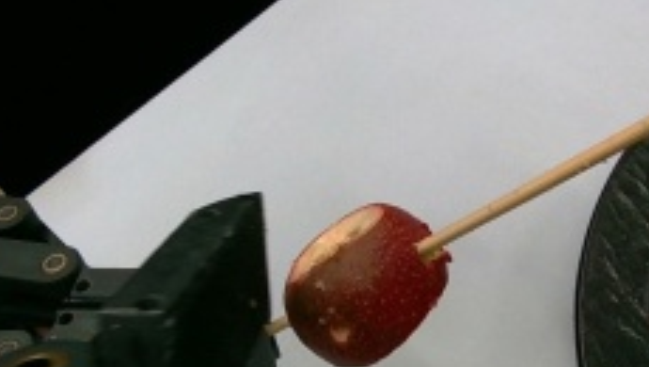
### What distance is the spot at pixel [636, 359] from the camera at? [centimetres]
About 13.6 centimetres

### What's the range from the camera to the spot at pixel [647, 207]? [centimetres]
About 16.0 centimetres

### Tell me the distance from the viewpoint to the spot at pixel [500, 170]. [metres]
About 0.227 metres

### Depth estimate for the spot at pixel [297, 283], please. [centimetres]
About 10.3 centimetres

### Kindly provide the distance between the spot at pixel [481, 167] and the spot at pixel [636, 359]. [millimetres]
About 109 millimetres

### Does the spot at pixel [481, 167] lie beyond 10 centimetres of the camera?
Yes

